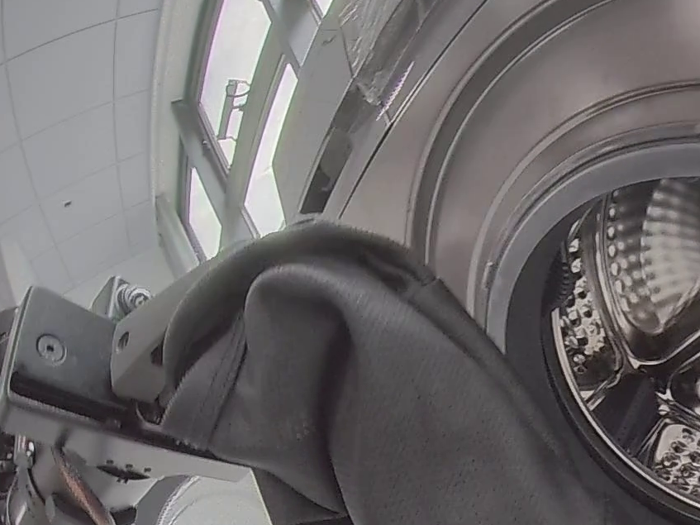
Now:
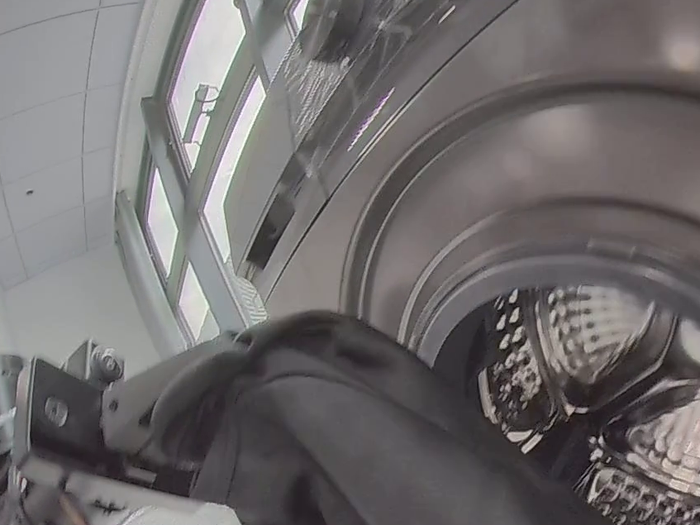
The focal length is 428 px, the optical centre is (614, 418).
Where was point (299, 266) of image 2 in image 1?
[360, 203]
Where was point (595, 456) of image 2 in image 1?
[663, 411]
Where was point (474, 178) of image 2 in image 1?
[558, 75]
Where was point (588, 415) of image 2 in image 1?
[655, 368]
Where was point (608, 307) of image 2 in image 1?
[669, 257]
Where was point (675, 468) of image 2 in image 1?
out of view
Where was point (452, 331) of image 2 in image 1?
[534, 249]
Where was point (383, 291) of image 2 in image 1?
[453, 217]
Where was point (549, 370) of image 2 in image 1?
[612, 323]
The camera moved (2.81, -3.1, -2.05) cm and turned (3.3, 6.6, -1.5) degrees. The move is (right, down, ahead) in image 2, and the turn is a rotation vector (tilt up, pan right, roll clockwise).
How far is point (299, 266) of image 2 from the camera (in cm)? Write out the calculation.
Match in image 1: (360, 203)
Lens distortion: too large to triangulate
Depth ≈ 28.0 cm
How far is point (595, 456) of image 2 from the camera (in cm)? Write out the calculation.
Match in image 1: (663, 411)
Lens distortion: small
Without the rotation = (663, 411) rotated by (-3.3, -6.6, 1.5) degrees = (613, 436)
Parallax in y = 436 − 456 = -20 px
Pixels from centre = 436 − 418 = 18 px
Depth = (focal length × move down − pixels from centre × move ahead) / parallax = (428 × (-3.1) − 18 × (-2.05)) / (-20) = (-1326.8 − (-36.9)) / (-20) = -1289.9 / (-20) = 64.5 cm
